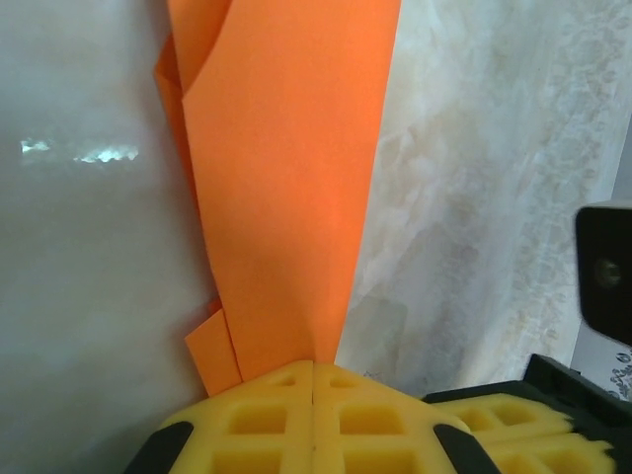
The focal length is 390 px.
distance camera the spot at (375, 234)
10.5 cm

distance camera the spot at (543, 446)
7.9 cm

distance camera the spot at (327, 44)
6.8 cm

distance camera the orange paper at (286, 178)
7.0 cm

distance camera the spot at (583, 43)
21.1 cm

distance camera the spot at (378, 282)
11.2 cm

